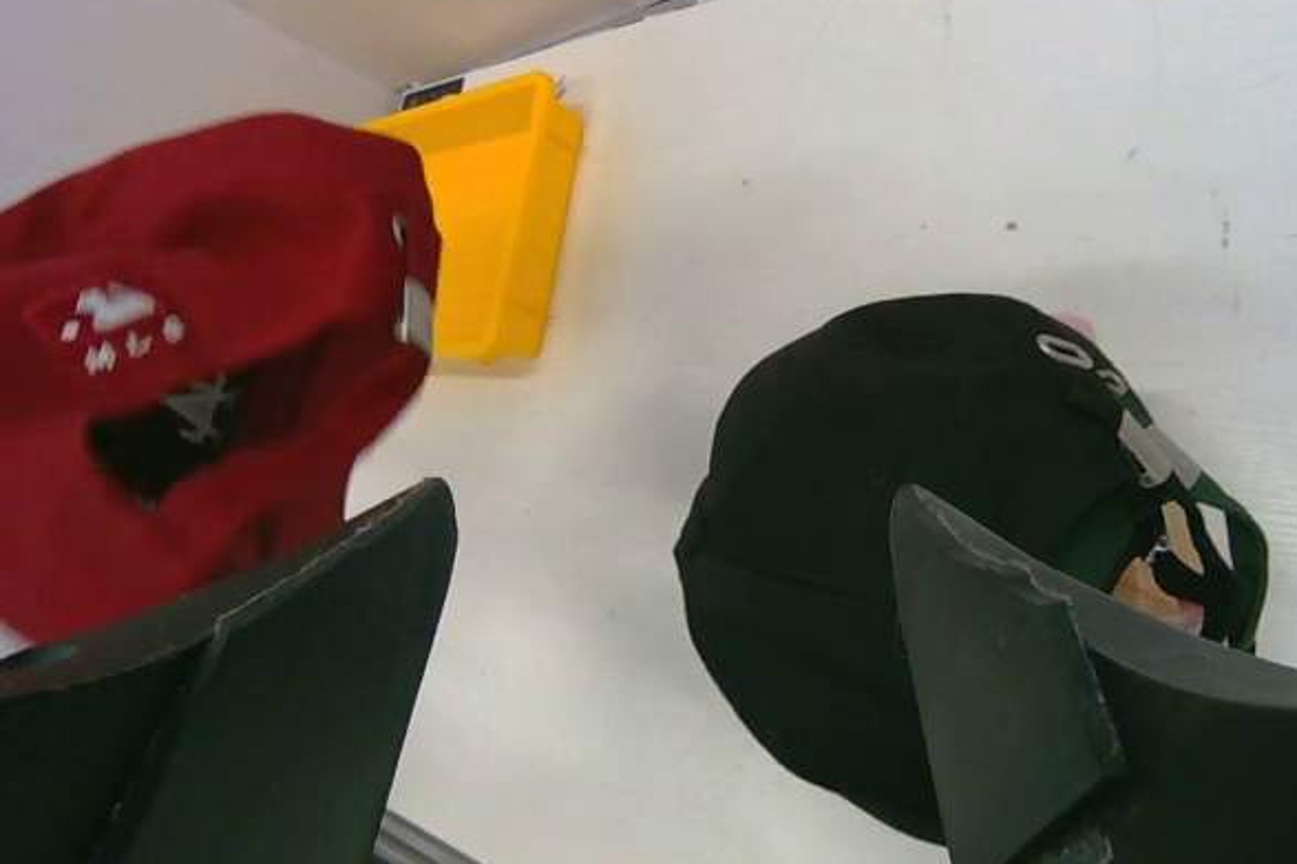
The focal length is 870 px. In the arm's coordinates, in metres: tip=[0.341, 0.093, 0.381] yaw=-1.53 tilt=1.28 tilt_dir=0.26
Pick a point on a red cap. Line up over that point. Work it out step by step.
Red cap: at (228, 281)
Going straight down, the gripper lands at: (1129, 630)
Gap right in the image: about -0.144 m
Gap up in the image: about 0.077 m
Image right, in the arm's axes = (cos(yaw), sin(yaw)) = (cos(-1.53), sin(-1.53)) = (0.041, -0.999)
Image up, in the arm's axes = (-sin(yaw), cos(yaw)) = (0.999, 0.041)
Move = gap right * image right + gap up * image up = -0.144 * (0.041, -0.999) + 0.077 * (0.999, 0.041) = (0.071, 0.147) m
Goal = tip + move = (0.341, 0.093) + (0.071, 0.147) = (0.412, 0.240) m
Length of the move = sqrt(0.071^2 + 0.147^2) = 0.163 m
Lined up before moving (within 0.02 m)? 0.163 >= 0.02, so no
